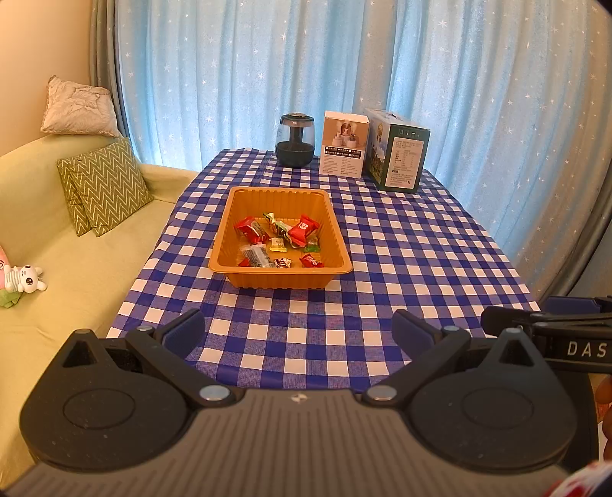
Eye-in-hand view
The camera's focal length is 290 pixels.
**Left or right: which way does the green box @ (x=396, y=149) travel to reach the orange plastic tray @ (x=287, y=204) in this shot?**
Left.

**Please say whether the orange plastic tray @ (x=287, y=204) is too wide for gripper fingers that open to 50 centimetres. Write 1 for yes and 0 for no.**
0

